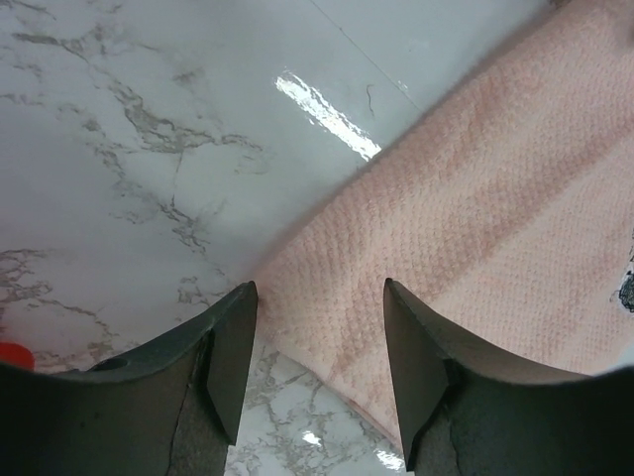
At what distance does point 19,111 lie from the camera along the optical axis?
0.12 metres

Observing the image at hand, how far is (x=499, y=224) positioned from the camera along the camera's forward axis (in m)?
0.20

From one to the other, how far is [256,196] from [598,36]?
0.610ft

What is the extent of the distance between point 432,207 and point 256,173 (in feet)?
0.27

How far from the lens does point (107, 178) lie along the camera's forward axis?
13.5 centimetres

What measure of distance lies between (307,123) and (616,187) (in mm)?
199

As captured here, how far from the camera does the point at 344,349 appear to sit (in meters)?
0.18

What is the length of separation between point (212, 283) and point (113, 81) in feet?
0.27

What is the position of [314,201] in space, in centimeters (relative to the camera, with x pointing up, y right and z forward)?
(1.6, -0.3, 16.7)

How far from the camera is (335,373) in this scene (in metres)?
0.18

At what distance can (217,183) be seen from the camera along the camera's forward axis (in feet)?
0.49

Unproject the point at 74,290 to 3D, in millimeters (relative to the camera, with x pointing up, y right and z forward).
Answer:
(-19, -92, 142)

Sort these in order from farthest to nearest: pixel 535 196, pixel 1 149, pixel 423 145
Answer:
1. pixel 535 196
2. pixel 423 145
3. pixel 1 149

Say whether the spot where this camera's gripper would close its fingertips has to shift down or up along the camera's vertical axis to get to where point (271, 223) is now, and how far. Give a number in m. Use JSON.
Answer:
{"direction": "up", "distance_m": 0.025}

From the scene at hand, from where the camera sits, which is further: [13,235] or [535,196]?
[535,196]

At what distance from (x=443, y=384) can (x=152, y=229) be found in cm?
11.8

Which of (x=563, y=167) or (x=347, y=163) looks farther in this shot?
(x=563, y=167)

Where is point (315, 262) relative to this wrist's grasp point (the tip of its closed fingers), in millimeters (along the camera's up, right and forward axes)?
(9, -1, 17)

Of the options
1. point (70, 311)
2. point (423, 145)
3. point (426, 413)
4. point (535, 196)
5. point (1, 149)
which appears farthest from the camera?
point (535, 196)

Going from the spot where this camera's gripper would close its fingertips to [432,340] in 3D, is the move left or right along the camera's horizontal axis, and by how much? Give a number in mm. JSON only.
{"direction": "right", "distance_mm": 26}

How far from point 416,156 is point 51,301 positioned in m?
0.16

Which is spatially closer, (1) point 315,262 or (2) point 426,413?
(2) point 426,413

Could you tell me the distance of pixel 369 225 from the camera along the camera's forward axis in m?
0.17

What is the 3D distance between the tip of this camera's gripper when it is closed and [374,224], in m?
0.04

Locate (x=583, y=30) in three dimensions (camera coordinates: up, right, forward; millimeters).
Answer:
(101, 126, 186)

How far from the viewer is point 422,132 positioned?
0.566 feet

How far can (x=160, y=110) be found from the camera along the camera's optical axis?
0.14 m
